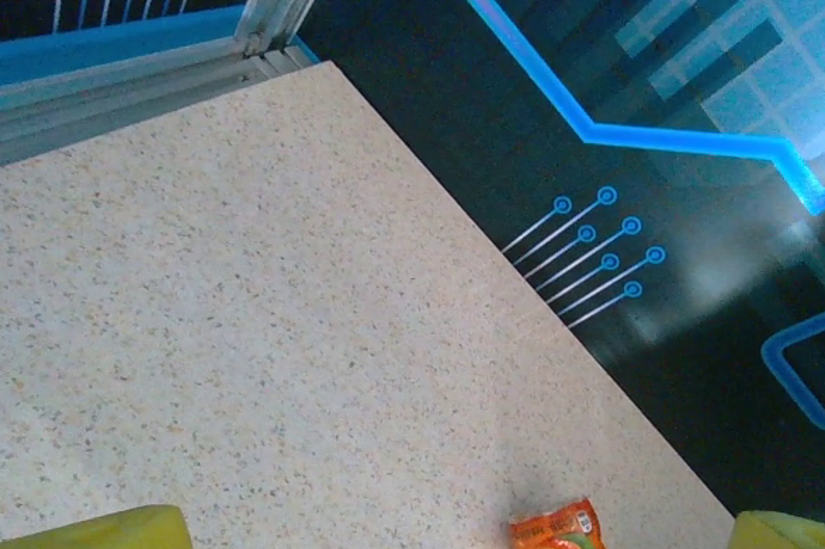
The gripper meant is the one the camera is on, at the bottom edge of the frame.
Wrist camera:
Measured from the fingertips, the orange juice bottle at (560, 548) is 31.2 cm away.
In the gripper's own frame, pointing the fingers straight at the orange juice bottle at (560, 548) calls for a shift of 7.1 cm right and 22.8 cm down.
